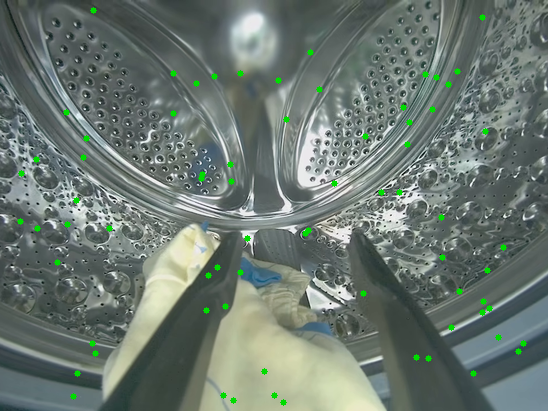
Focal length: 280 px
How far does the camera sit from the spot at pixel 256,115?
Approx. 36 centimeters.
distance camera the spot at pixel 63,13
Approx. 28 centimeters.
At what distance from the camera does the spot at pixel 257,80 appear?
Approx. 34 centimeters.
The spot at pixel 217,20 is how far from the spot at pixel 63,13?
Approx. 15 centimeters.
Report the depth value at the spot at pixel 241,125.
Approx. 36 centimeters.
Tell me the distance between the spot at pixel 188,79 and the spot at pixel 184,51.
Approx. 3 centimeters.
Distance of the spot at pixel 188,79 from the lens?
Approx. 33 centimeters.
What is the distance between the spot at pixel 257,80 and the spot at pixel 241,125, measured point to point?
Approx. 6 centimeters.
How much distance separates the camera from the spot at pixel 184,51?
Approx. 32 centimeters.
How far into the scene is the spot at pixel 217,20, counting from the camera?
Approx. 30 centimeters.
